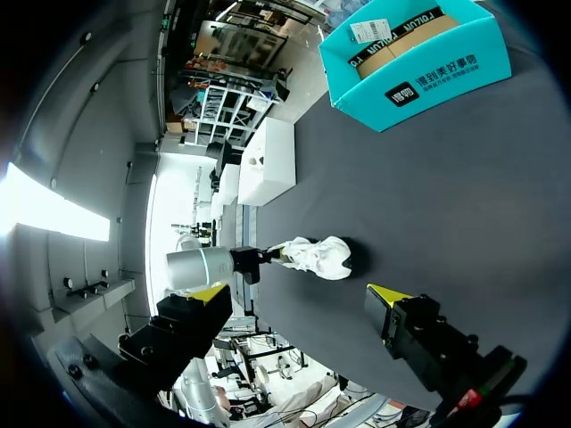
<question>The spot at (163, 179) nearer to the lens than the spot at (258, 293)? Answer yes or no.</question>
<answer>no</answer>
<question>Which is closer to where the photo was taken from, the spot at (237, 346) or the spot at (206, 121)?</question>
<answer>spot at (237, 346)</answer>
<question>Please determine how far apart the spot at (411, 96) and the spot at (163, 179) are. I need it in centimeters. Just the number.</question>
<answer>539.1</answer>
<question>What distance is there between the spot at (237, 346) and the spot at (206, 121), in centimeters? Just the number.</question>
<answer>418.1</answer>
